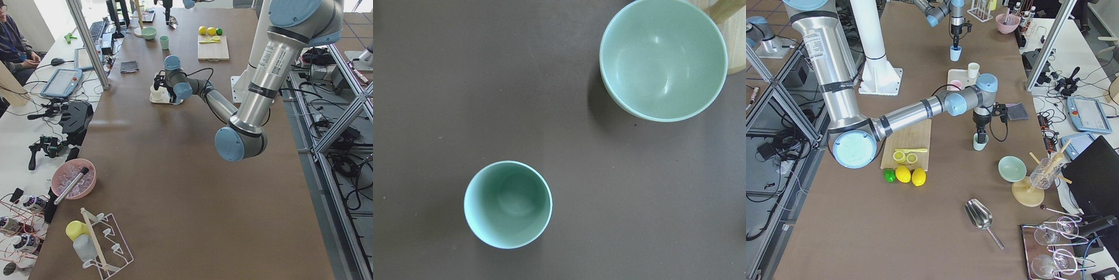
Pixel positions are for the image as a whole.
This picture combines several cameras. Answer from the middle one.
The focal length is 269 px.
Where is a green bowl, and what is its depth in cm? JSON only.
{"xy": [663, 58], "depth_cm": 32.4}
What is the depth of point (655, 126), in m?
0.331
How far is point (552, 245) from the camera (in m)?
0.317
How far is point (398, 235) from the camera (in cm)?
31.2
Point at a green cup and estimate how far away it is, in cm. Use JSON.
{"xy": [507, 205], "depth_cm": 31.7}
